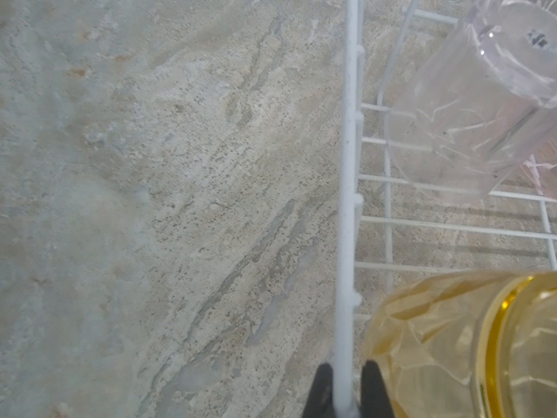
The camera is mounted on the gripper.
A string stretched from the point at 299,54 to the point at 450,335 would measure 218 mm.
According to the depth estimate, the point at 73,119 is 225 mm from the camera.
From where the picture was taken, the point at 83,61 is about 237 mm away.
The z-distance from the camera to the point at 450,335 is 88 mm.
